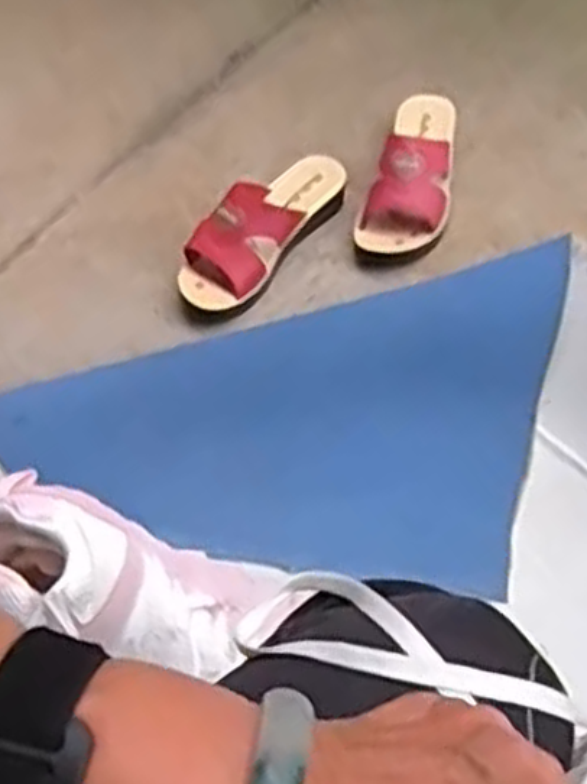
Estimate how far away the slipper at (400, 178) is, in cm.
107.0
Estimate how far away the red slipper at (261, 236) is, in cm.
103.9
